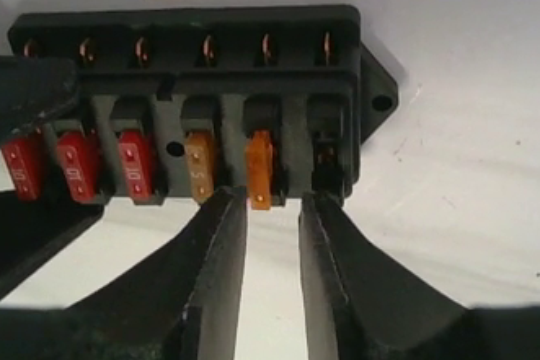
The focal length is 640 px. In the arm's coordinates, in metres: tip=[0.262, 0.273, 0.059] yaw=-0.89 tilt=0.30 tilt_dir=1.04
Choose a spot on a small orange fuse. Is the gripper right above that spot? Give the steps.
Small orange fuse: pixel (258, 147)
Going straight down, the gripper lands at: (263, 179)
Offset right in the picture: about -0.002 m
Offset up in the picture: about 0.009 m
Picture right, in the arm's axes = (cos(yaw), sin(yaw)) = (cos(-0.89), sin(-0.89)) = (0.629, -0.777)
Picture up, in the arm's axes = (-sin(yaw), cos(yaw)) = (0.777, 0.629)
Move = offset right * picture right + offset up * picture up = -0.002 * (0.629, -0.777) + 0.009 * (0.777, 0.629) = (0.006, 0.007) m
Goal = tip + move = (0.262, 0.273) + (0.006, 0.007) = (0.268, 0.280) m
Distance to move = sqrt(0.006^2 + 0.007^2) = 0.009 m
Lined up (within 0.02 m)? 0.009 < 0.02, so yes
